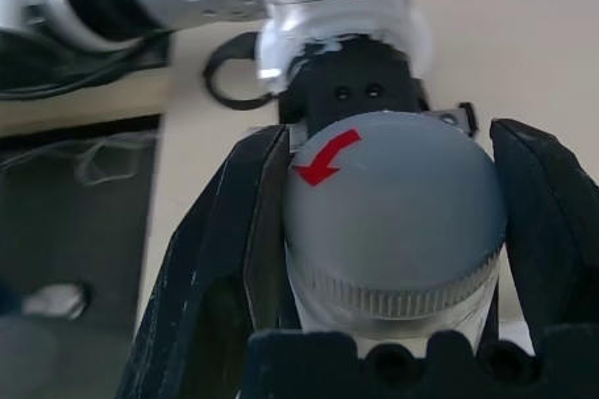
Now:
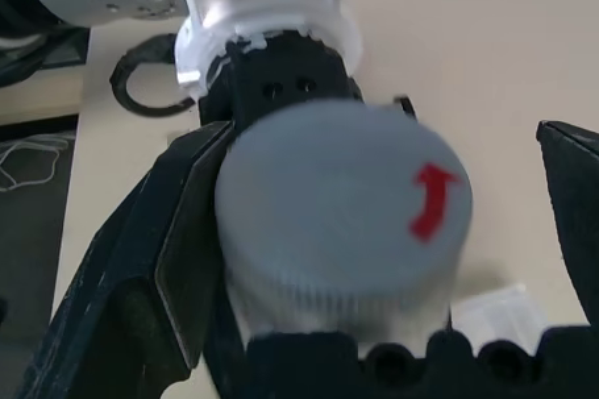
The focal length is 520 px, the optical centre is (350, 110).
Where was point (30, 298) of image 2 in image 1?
[114, 284]
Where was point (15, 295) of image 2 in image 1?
[101, 281]
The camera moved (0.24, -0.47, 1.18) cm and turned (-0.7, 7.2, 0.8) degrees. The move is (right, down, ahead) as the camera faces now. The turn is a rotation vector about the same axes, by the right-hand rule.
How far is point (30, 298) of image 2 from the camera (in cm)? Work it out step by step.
Match in image 1: (114, 284)
Lens distortion: small
Corrected for the turn = (114, 284) rotated by (0.7, -7.2, -0.8) degrees = (34, 293)
Shift in y = 293 - 298 = -5 px, too small to triangulate
Depth ≈ 89.9 cm
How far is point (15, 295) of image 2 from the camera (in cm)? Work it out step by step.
Match in image 1: (101, 281)
Lens distortion: small
Corrected for the turn = (101, 281) rotated by (0.7, -7.2, -0.8) degrees = (19, 290)
Shift in y = 290 - 295 = -5 px, too small to triangulate
Depth ≈ 90.0 cm
